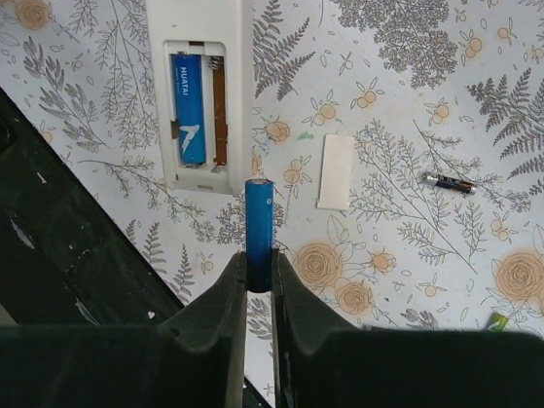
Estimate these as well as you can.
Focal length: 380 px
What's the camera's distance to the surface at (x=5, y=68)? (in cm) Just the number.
31.6
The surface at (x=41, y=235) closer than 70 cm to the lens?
yep
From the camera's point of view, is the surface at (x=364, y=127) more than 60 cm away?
nope
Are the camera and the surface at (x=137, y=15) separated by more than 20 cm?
yep
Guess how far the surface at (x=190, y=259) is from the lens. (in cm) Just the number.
32.0
